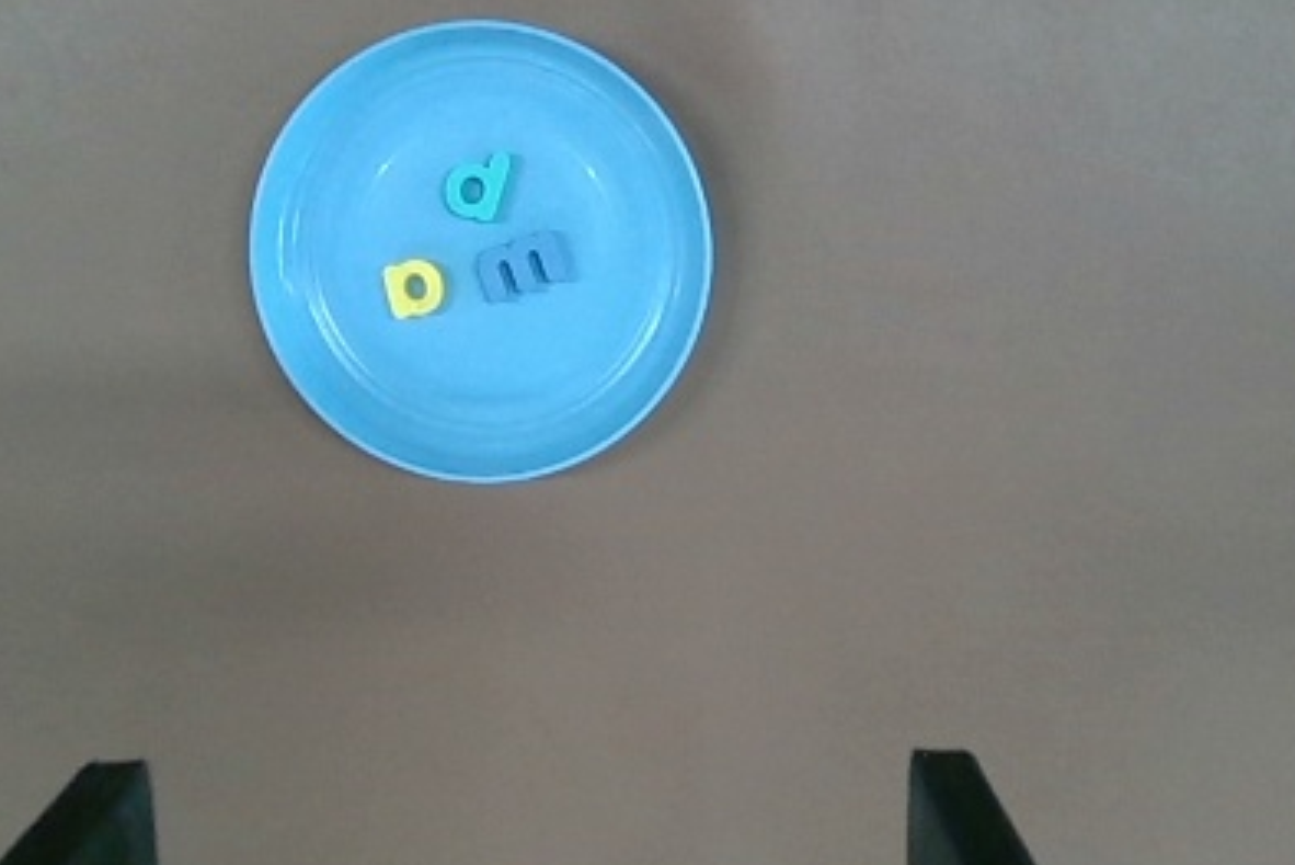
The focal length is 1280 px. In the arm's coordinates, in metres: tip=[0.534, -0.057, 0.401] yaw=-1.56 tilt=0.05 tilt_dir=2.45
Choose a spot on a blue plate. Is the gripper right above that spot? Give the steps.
Blue plate: at (481, 218)
Where the gripper would land: (626, 321)
Offset right in the picture ≈ -0.061 m
Offset up in the picture ≈ 0.047 m
Picture right, in the arm's axes = (cos(yaw), sin(yaw)) = (cos(-1.56), sin(-1.56)) = (0.011, -1.000)
Picture up, in the arm's axes = (-sin(yaw), cos(yaw)) = (1.000, 0.011)
Move = offset right × picture right + offset up × picture up = -0.061 × (0.011, -1.000) + 0.047 × (1.000, 0.011) = (0.046, 0.062) m
Target = tip + move = (0.534, -0.057) + (0.046, 0.062) = (0.580, 0.005) m
Length of the move = √(0.046² + 0.062²) = 0.077 m
Lined up (within 0.02 m)? 0.077 ≥ 0.02, so no
